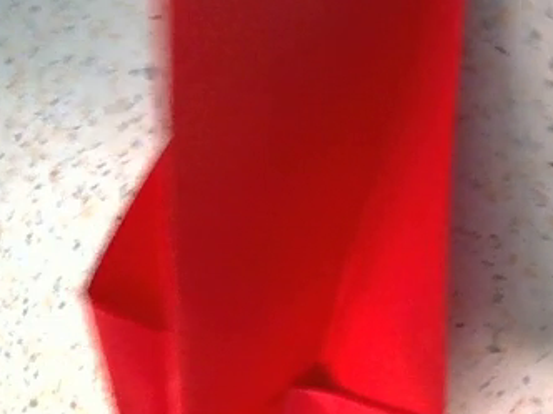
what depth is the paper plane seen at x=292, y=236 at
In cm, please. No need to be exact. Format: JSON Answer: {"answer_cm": 14}
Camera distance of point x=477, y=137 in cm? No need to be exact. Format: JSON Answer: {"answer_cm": 14}
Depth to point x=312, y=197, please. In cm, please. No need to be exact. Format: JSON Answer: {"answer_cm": 14}
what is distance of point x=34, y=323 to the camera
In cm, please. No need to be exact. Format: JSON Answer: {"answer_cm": 23}
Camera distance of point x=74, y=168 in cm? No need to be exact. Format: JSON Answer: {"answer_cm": 22}
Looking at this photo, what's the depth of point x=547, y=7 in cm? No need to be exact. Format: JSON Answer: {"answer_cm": 14}
